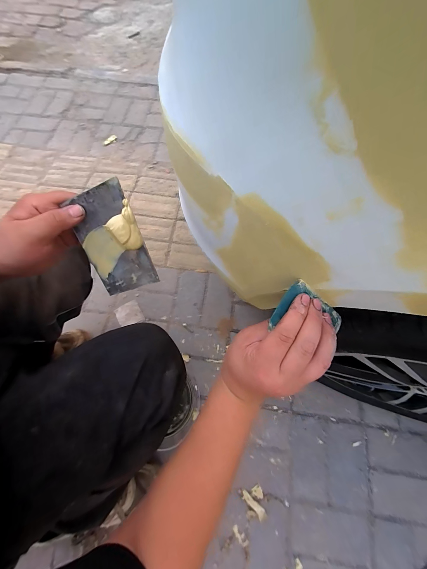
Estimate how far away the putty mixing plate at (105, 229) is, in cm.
29.6
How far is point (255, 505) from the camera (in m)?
0.561
